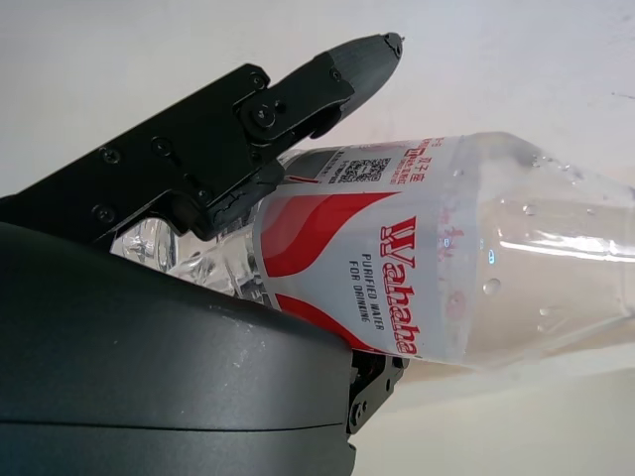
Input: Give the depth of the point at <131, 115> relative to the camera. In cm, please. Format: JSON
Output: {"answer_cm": 29}
